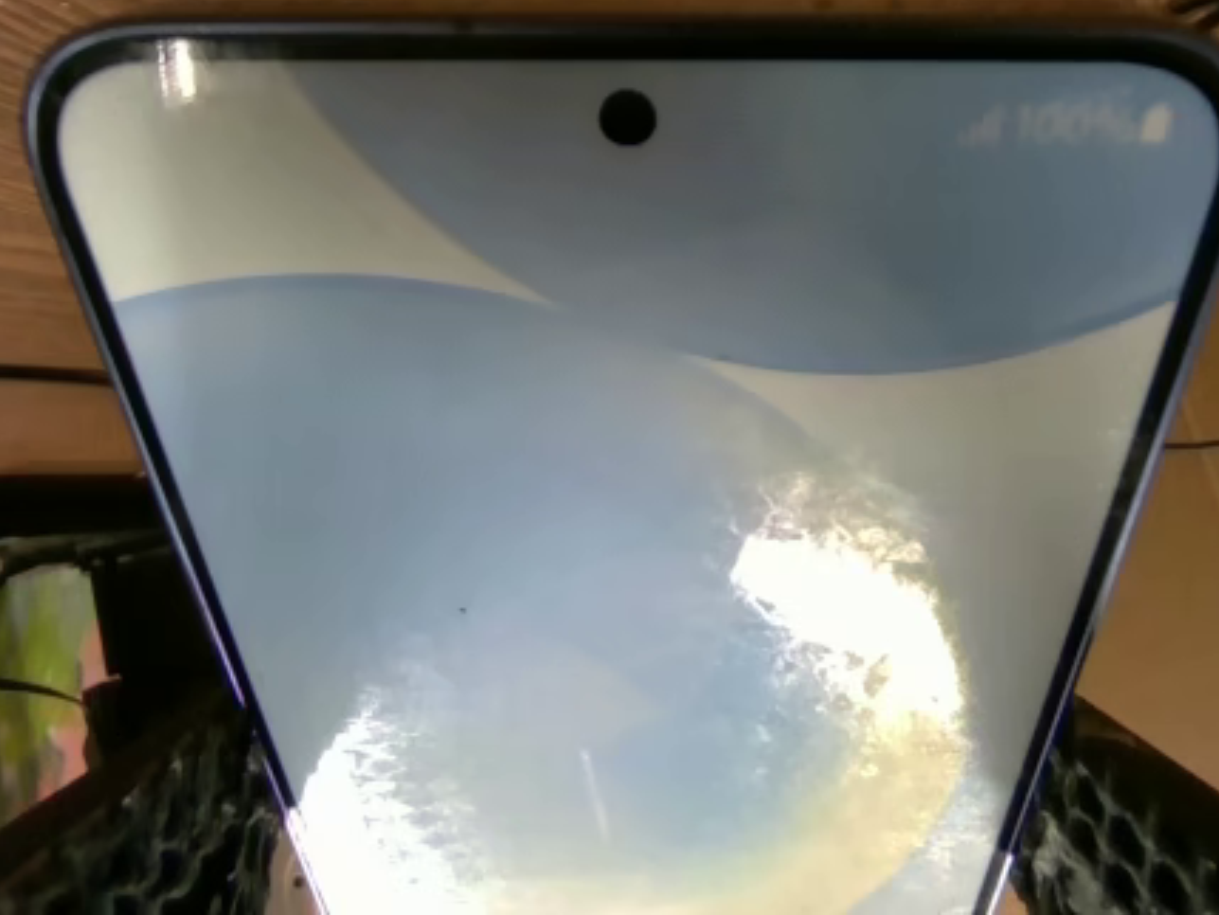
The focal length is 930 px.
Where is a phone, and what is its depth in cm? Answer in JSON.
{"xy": [649, 328], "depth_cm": 6.8}
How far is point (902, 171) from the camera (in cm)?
6.1
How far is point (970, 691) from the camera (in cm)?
8.6
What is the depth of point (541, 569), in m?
0.080
